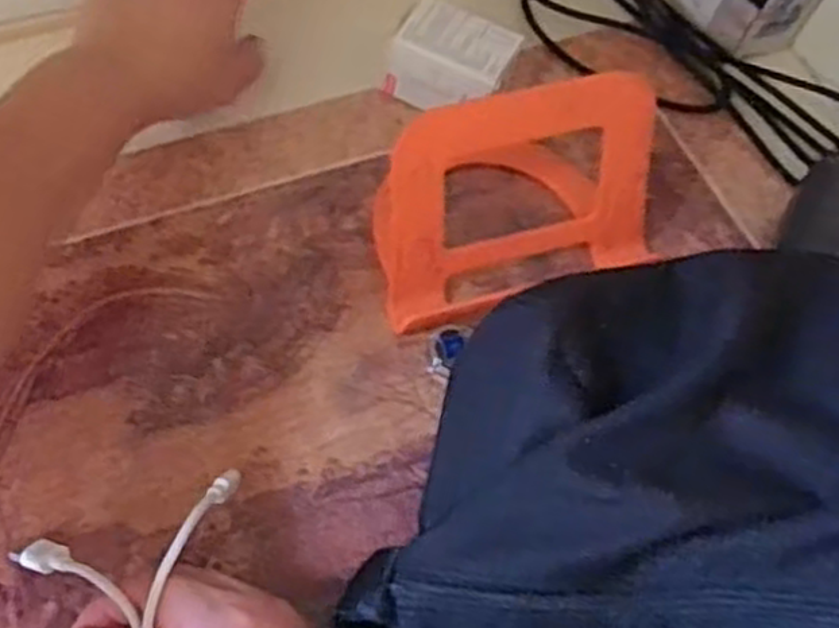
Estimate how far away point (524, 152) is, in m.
0.412
